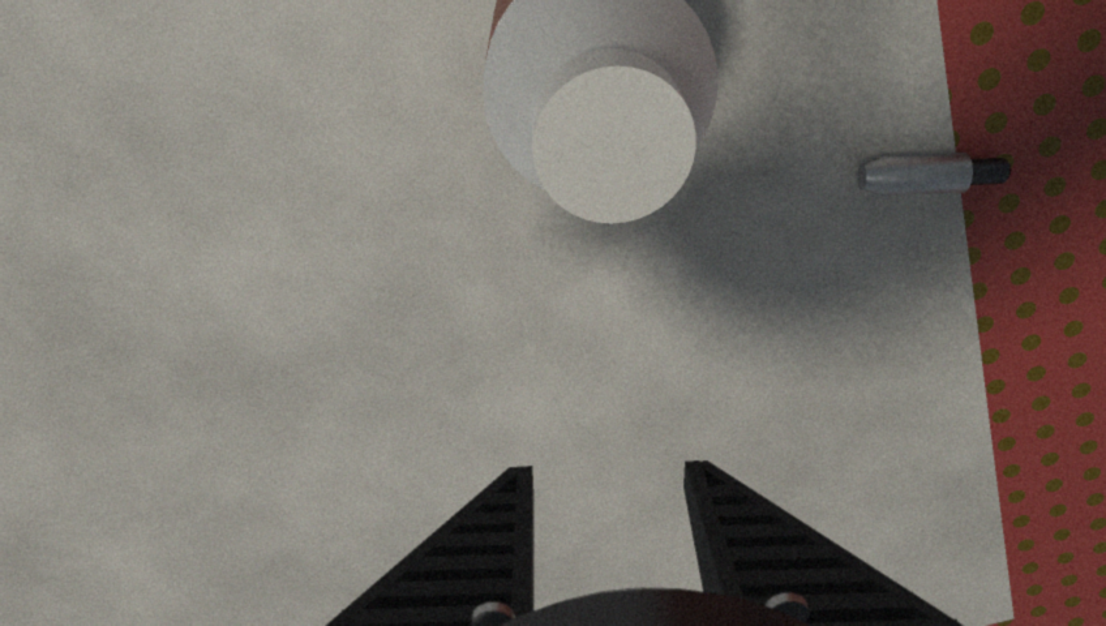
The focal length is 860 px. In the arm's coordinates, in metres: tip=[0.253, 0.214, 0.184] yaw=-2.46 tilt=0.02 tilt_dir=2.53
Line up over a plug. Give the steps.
Plug: pixel (930, 174)
Where the gripper would land: (571, 167)
Offset right in the image ≈ 0.112 m
Offset up in the image ≈ -0.001 m
Image right, in the arm's axes = (cos(yaw), sin(yaw)) = (cos(-2.46), sin(-2.46)) = (-0.777, -0.630)
Image up, in the arm's axes = (-sin(yaw), cos(yaw)) = (0.630, -0.777)
Move = offset right * image right + offset up * image up = 0.112 * (-0.777, -0.630) + (-0.001) * (0.630, -0.777) = (-0.088, -0.070) m
Target = tip + move = (0.253, 0.214) + (-0.088, -0.070) = (0.165, 0.144) m
Length of the move = sqrt((-0.088)^2 + (-0.070)^2) = 0.112 m
Lined up already (within 0.02 m)? 0.112 >= 0.02, so no
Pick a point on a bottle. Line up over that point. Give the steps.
Bottle: pixel (600, 99)
Where the gripper would land: (571, 167)
Offset right in the image ≈ 0.001 m
Offset up in the image ≈ 0.056 m
Image right, in the arm's axes = (cos(yaw), sin(yaw)) = (cos(-2.46), sin(-2.46)) = (-0.777, -0.630)
Image up, in the arm's axes = (-sin(yaw), cos(yaw)) = (0.630, -0.777)
Move = offset right * image right + offset up * image up = 0.001 * (-0.777, -0.630) + 0.056 * (0.630, -0.777) = (0.035, -0.044) m
Target = tip + move = (0.253, 0.214) + (0.035, -0.044) = (0.288, 0.170) m
Length of the move = sqrt(0.035^2 + (-0.044)^2) = 0.056 m
Lined up already (within 0.02 m)? 0.056 >= 0.02, so no
